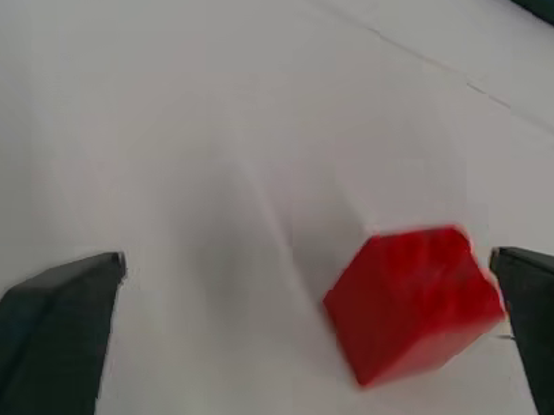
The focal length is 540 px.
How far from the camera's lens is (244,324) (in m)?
0.164

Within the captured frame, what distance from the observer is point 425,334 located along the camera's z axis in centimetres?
13.7

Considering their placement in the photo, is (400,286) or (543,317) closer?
(543,317)

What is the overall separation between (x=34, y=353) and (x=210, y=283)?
4.13 inches

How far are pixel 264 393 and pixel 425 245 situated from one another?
62 millimetres

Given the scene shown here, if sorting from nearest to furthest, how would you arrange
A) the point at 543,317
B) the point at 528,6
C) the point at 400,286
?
the point at 543,317
the point at 400,286
the point at 528,6

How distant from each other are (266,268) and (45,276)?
0.107 meters

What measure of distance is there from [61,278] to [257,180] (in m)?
0.131

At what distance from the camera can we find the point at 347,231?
201 mm

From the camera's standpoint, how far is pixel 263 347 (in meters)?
0.160

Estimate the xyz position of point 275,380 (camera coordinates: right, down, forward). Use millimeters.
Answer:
(0, 50, 154)

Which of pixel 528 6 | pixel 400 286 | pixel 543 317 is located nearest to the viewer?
pixel 543 317

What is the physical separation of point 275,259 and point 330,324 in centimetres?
2.9

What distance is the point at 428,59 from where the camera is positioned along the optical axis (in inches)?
11.88

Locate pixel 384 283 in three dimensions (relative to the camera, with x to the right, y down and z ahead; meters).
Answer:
(0.030, 0.021, 0.148)

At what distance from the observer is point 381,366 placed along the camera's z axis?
152 millimetres

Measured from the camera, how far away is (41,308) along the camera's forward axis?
0.069 metres

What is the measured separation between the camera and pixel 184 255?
17.3 centimetres

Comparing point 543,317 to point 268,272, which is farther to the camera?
point 268,272

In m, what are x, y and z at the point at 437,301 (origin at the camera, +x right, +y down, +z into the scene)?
(0.042, 0.025, 0.141)

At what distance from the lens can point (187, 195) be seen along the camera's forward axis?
190 mm

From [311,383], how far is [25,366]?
10.8cm
